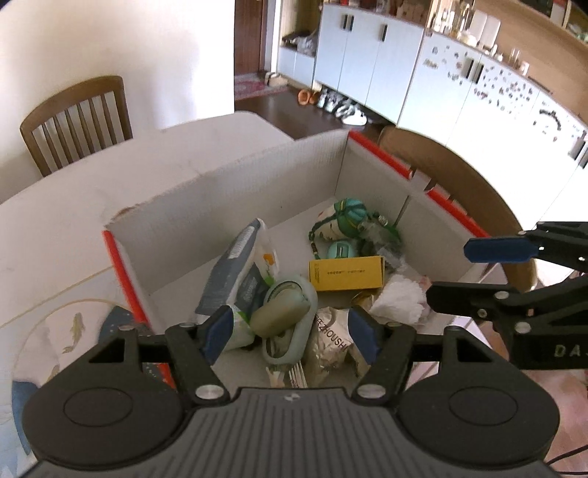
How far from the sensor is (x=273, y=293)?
24.2 cm

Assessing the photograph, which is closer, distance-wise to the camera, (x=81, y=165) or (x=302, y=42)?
(x=81, y=165)

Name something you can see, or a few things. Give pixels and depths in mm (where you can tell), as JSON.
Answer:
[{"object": "crumpled white bag", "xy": [398, 298], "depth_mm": 233}, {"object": "wipes pack", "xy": [239, 272], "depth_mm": 214}, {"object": "open cardboard box", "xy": [228, 205], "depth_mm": 267}, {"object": "green pouch", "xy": [349, 217], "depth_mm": 273}, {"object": "printed mat", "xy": [55, 331]}, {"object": "yellow carton", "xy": [345, 274], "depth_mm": 256}]

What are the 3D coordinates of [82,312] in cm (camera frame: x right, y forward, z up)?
(-23.8, 24.2, -7.7)

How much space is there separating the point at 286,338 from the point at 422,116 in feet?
6.326

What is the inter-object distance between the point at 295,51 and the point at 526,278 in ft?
9.092

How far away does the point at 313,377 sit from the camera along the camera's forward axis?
20.9 cm

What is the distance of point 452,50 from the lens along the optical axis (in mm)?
1154

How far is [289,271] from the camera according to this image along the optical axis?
30.3cm

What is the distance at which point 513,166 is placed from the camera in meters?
1.214

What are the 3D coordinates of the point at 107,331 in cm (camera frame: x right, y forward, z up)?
(-19.4, 23.5, -9.2)

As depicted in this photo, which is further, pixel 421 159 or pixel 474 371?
pixel 421 159

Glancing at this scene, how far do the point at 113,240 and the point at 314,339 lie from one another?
18.0cm

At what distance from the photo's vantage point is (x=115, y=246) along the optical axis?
18.1 centimetres

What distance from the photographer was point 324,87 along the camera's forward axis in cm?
228.5

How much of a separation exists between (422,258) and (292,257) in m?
0.153

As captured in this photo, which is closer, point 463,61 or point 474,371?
point 474,371

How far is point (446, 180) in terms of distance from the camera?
1.607 ft
